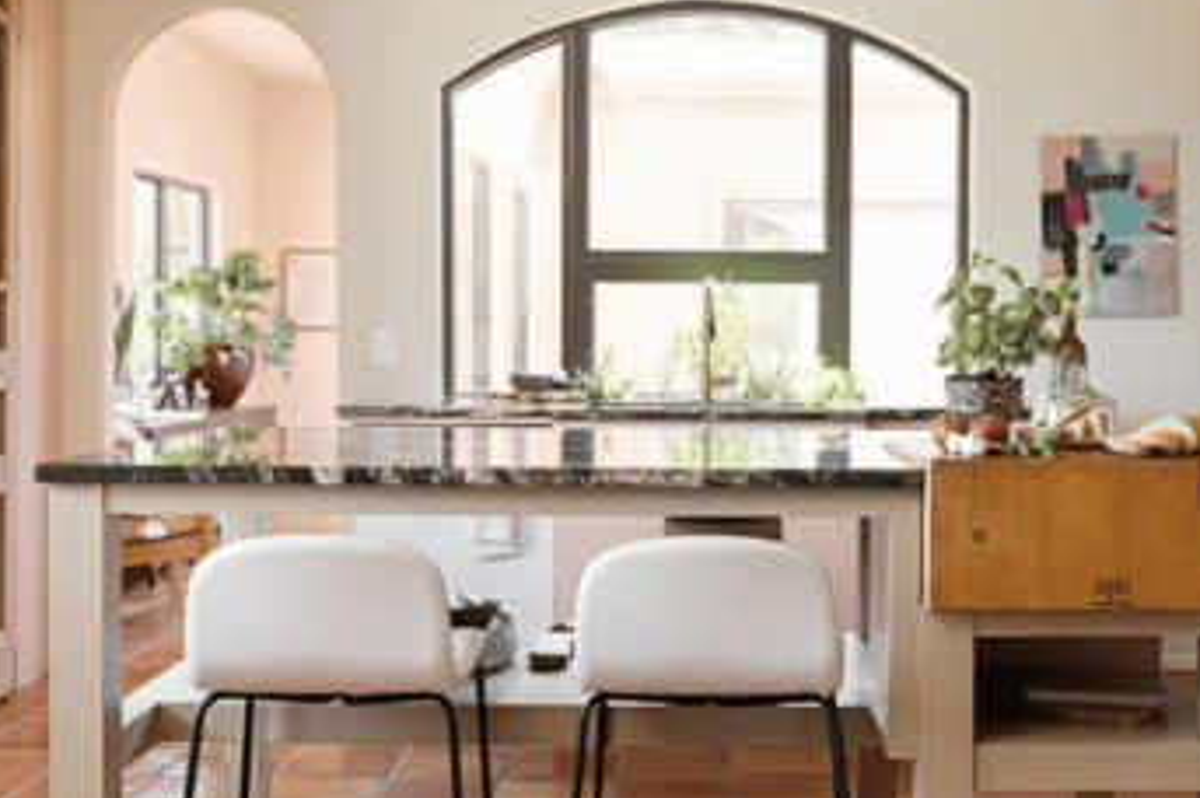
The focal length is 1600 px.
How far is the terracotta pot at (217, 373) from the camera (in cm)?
577.3
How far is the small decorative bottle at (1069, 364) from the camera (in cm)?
275.0
